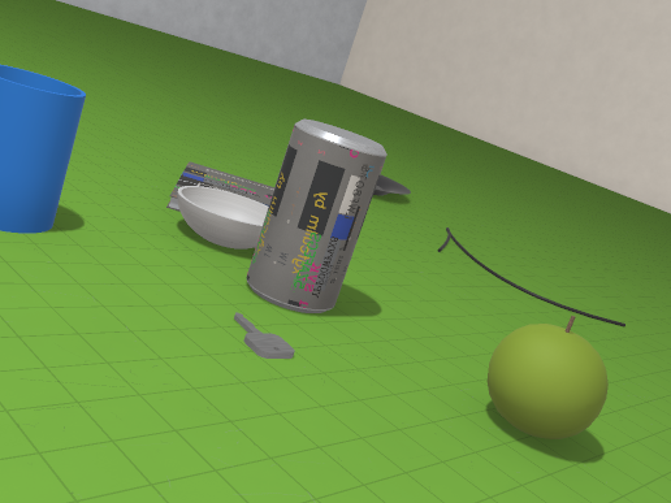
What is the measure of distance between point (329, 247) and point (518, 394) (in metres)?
0.159

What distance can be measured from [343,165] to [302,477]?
0.742 feet

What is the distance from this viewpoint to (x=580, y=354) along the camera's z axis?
43.2cm

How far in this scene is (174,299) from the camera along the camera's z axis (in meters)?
0.480

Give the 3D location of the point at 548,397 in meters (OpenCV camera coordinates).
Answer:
(0.117, 0.080, 0.423)

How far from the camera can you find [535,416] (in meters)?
0.429

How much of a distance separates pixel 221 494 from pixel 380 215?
2.233 feet

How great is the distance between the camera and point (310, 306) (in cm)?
52.7

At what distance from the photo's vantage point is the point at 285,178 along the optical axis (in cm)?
51.7

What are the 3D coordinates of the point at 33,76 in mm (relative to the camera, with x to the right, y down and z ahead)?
(-204, -119, 531)

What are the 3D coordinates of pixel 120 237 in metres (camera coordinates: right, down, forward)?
(-0.153, -0.010, 0.560)

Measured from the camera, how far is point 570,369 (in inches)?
16.70

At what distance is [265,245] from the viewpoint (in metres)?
0.527

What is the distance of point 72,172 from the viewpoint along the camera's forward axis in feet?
2.249

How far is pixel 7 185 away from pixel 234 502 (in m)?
0.284

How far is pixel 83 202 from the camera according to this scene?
0.612m

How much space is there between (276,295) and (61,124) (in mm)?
175
